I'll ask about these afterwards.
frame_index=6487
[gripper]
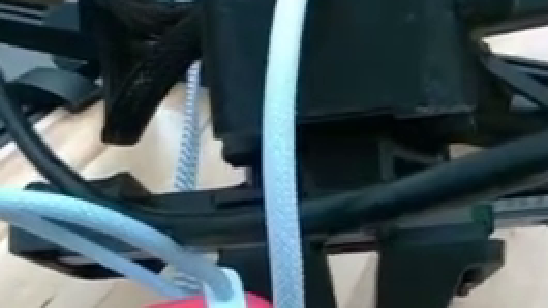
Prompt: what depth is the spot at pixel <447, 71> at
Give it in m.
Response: 0.140 meters

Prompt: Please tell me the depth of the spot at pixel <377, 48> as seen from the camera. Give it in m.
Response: 0.139 meters

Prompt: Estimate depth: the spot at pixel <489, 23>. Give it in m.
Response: 0.144 meters

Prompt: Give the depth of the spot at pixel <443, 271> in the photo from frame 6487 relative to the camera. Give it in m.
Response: 0.157 meters

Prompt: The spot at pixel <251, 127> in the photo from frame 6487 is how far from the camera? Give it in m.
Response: 0.131 meters

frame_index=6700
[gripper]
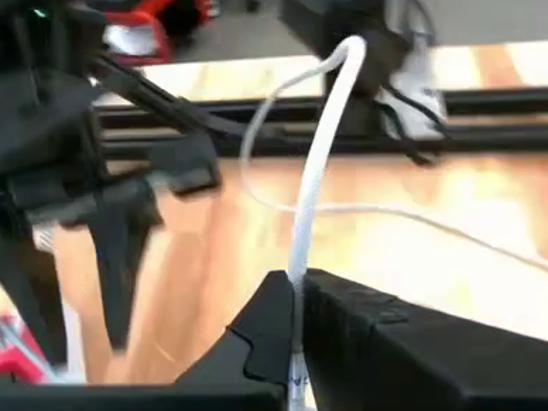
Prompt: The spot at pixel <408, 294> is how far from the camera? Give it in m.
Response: 0.341 meters

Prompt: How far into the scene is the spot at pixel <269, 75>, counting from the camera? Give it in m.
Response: 0.557 meters

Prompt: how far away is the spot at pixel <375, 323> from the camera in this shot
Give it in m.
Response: 0.067 meters

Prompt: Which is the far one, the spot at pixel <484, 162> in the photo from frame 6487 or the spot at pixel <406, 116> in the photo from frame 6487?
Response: The spot at pixel <406, 116> in the photo from frame 6487

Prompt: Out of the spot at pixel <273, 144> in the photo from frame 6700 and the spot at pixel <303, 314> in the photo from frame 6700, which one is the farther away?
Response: The spot at pixel <273, 144> in the photo from frame 6700

